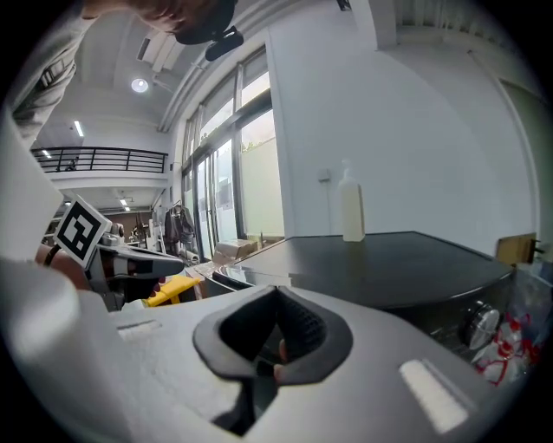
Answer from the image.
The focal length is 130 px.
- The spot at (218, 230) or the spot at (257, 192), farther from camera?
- the spot at (218, 230)
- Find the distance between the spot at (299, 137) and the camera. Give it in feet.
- 3.2 ft
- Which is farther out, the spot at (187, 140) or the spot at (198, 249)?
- the spot at (187, 140)
